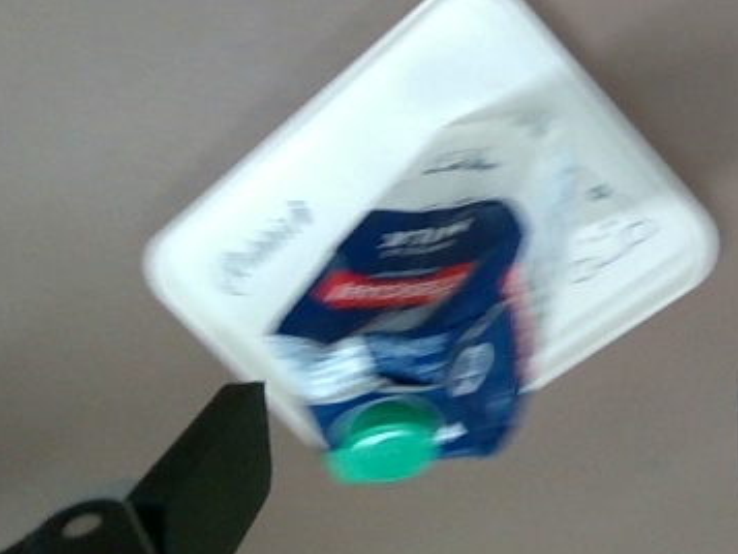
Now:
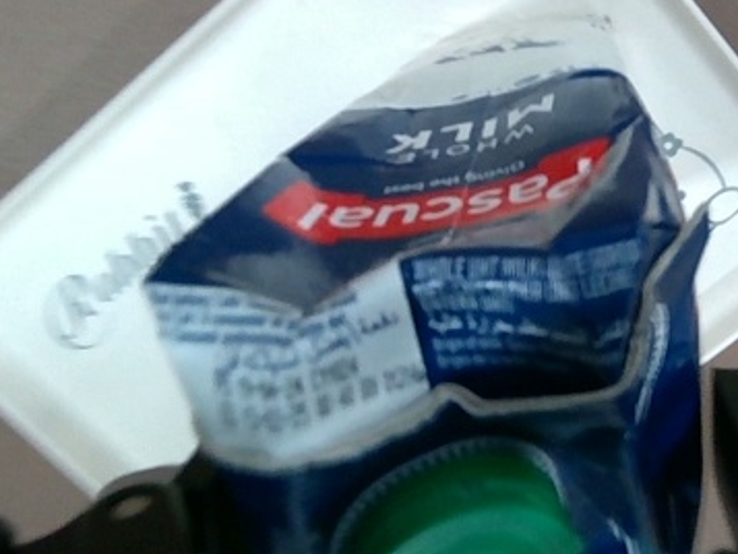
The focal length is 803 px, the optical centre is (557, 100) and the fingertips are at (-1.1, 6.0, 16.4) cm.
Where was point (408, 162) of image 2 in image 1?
[394, 254]
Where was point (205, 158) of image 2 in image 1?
[306, 187]
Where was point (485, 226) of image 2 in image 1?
[411, 307]
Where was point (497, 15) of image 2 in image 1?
[483, 109]
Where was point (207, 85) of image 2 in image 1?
[306, 145]
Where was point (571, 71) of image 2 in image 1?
[488, 197]
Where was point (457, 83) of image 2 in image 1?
[432, 192]
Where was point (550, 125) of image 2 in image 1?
[462, 242]
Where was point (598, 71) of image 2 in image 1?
[499, 201]
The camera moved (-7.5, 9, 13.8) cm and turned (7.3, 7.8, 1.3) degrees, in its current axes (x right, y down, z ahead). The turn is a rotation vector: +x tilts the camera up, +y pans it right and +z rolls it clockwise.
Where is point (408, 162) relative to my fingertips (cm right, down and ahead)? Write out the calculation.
In image 1: (394, 254)
Lens distortion: small
With the camera's turn undone = (394, 254) rotated by (-7.3, -7.8, -1.3) degrees = (273, 377)
Parallax in y = 377 − 162 = 215 px
Pixels from centre = 377 − 100 = 277 px
Depth = (focal length × move down − pixels from centre × move ahead) ÷ parallax = (803 × 9 − 277 × 13.8) ÷ 215 = (7227 − 3822.6) ÷ 215 = 3404.4 ÷ 215 = 15.8 cm
Right of the camera = (x − centre x) × depth ÷ focal length = (408 − 557) × 15.8 ÷ 803 = -2.9 cm
Down from the camera = (y − centre y) × depth ÷ focal length = (162 − 100) × 15.8 ÷ 803 = 1.2 cm
Offset = (right, down, depth) − fingertips = (-2.9, 1.2, 15.8) − (-1.1, 6.0, 16.4) = (-1.8, -4.8, -0.6) cm
Between the fingers? no
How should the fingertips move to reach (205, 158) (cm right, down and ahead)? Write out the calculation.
In image 1: (306, 187)
Lens distortion: small
With the camera's turn undone = (306, 187) rotated by (-7.3, -7.8, -1.3) degrees = (175, 308)
Parallax in y = 308 − 158 = 150 px
Pixels from centre = 308 − 100 = 208 px
Depth = (focal length × move down − pixels from centre × move ahead) ÷ parallax = (803 × 9 − 208 × 13.8) ÷ 150 = (7227 − 2870.4) ÷ 150 = 4356.6 ÷ 150 = 29.0 cm
Right of the camera = (x − centre x) × depth ÷ focal length = (205 − 557) × 29.0 ÷ 803 = -12.7 cm
Down from the camera = (y − centre y) × depth ÷ focal length = (158 − 100) × 29.0 ÷ 803 = 2.1 cm
Offset = (right, down, depth) − fingertips = (-12.7, 2.1, 29.0) − (-1.1, 6.0, 16.4) = (-11.6, -3.9, 12.6) cm
Between the fingers? no
